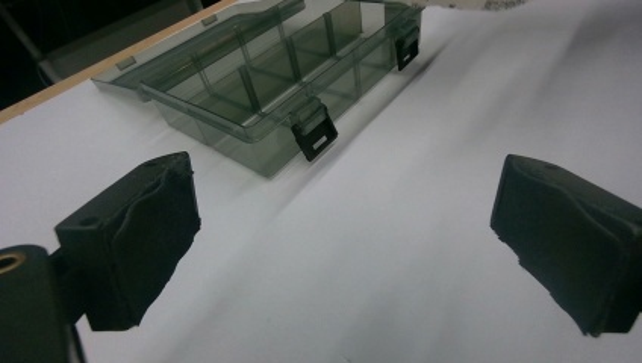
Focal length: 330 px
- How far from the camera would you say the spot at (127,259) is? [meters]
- It's 0.068 meters away.
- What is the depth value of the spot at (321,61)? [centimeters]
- 29.4 centimeters from the camera.
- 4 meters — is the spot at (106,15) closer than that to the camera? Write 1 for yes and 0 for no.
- 1
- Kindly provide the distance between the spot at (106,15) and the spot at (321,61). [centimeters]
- Roughly 171.4 centimeters.
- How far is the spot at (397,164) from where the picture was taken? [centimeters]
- Estimated at 19.7 centimeters.
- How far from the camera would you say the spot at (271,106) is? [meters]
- Somewhere near 0.263 meters.
